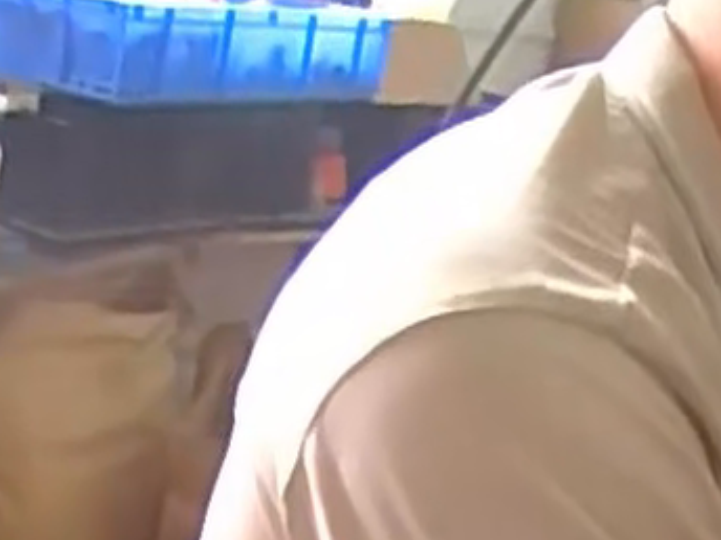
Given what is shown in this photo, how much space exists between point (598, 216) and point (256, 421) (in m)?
0.166

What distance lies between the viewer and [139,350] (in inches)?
83.60

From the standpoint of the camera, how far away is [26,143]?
1.787 meters

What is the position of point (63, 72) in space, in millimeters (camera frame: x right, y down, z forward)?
(-321, -215, 1634)

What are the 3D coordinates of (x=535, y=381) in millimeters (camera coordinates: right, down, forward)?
(49, 32, 437)

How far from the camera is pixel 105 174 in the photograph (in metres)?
1.848

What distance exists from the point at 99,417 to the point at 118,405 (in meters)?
0.031

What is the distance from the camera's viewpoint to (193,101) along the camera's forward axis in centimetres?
182.0

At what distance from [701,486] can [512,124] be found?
0.173m

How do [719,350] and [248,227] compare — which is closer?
[719,350]

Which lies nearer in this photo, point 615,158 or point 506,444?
point 506,444

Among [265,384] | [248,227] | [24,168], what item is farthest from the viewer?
[248,227]

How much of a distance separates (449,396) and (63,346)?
1.717 m

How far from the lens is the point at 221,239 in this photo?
79.03 inches

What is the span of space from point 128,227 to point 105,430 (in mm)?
379

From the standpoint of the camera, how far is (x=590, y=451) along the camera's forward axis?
436mm

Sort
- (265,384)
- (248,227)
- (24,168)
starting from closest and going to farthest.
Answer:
(265,384)
(24,168)
(248,227)

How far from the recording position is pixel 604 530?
0.438m

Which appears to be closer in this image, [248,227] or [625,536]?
[625,536]

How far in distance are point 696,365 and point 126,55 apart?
1.202m

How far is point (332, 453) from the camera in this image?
0.479 m

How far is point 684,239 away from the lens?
52.3 centimetres

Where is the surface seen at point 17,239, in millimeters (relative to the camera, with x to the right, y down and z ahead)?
(-389, -34, 1711)
